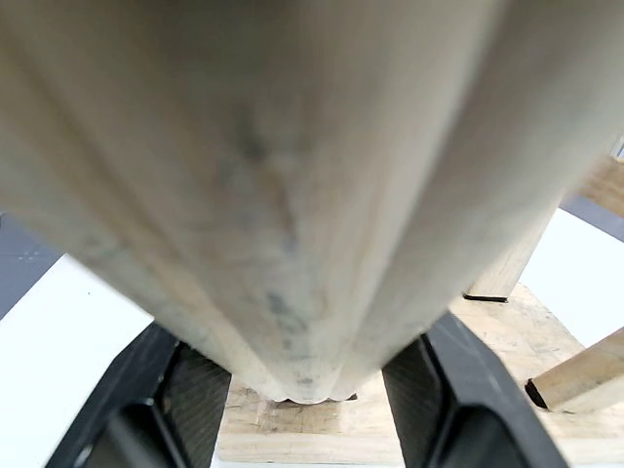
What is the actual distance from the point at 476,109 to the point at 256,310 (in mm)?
40

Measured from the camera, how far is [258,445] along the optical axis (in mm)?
111

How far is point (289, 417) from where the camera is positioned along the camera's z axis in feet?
0.376

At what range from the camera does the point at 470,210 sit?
36 mm

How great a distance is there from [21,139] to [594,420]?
0.226 metres

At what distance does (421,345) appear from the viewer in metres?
0.063

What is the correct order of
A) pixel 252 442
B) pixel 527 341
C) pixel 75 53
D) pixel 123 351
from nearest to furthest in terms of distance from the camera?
pixel 75 53 < pixel 123 351 < pixel 252 442 < pixel 527 341

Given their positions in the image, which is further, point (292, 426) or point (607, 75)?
point (292, 426)

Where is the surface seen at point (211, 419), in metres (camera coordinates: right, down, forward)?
(-0.024, 0.041, 0.074)

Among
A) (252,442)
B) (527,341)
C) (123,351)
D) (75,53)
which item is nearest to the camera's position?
(75,53)

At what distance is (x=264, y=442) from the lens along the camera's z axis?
11.1cm

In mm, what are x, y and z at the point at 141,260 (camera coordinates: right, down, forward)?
(-23, 1, 41)

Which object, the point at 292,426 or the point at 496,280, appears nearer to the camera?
the point at 292,426

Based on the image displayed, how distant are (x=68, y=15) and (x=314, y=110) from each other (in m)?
0.022

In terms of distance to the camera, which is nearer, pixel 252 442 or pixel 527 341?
pixel 252 442

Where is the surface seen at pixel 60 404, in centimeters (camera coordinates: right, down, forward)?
(-13.9, 8.5, 16.5)

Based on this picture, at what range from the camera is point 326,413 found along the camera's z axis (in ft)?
0.380

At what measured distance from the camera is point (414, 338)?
66 mm

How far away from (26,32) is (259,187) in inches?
0.92

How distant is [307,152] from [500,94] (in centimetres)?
1.8

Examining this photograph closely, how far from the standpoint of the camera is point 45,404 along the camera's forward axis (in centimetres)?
16.5

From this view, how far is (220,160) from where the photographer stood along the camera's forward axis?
30 mm
